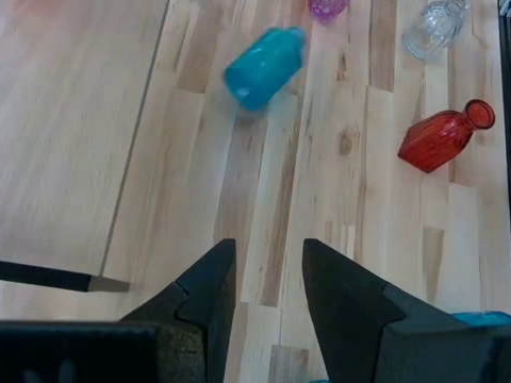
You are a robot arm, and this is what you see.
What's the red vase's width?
6 cm.
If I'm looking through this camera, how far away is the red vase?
42 cm.
